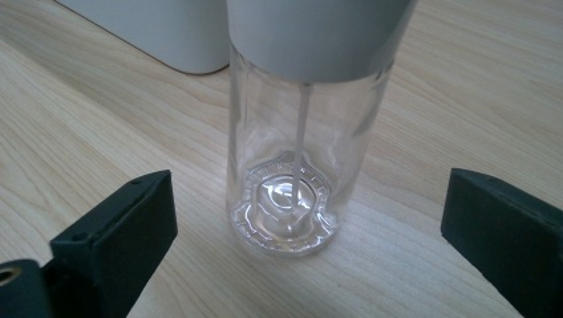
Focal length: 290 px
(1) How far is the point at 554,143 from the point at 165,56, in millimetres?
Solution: Roughly 284 mm in a straight line.
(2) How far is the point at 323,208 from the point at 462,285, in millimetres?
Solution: Roughly 78 mm in a straight line.
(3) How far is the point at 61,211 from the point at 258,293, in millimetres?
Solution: Roughly 111 mm in a straight line.
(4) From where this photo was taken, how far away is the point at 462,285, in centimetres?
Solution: Roughly 14.3 cm.
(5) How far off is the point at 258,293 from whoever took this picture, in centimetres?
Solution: Somewhere near 13.5 cm.
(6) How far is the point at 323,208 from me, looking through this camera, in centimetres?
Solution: Roughly 15.8 cm from the viewpoint.
